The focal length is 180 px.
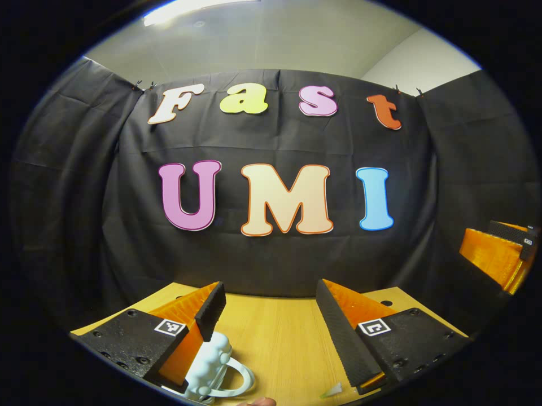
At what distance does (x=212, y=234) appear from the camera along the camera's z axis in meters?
0.684

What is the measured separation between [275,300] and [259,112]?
0.927 metres

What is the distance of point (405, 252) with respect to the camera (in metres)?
0.637

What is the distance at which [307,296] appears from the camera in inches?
26.78

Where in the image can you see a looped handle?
[248,378]

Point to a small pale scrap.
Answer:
(332,389)

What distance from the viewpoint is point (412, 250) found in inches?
24.10

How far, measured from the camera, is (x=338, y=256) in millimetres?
665

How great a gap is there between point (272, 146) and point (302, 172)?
16.7 centimetres

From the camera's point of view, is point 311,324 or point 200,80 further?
point 200,80

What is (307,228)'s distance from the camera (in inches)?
26.34

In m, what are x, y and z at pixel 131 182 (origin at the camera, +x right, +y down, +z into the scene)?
(-0.697, -0.118, 0.704)

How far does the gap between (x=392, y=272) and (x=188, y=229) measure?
3.073ft

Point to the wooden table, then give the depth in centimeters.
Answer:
(284, 339), 40.1 centimeters

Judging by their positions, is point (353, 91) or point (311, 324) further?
point (353, 91)

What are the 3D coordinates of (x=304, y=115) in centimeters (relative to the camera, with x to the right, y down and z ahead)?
(14.7, -44.0, 70.1)

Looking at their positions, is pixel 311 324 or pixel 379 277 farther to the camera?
pixel 379 277

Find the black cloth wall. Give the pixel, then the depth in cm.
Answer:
[273, 264], 67.9 cm

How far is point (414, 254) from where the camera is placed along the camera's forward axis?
0.606m

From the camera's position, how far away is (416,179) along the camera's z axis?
0.622 metres

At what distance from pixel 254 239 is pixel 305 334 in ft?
1.451
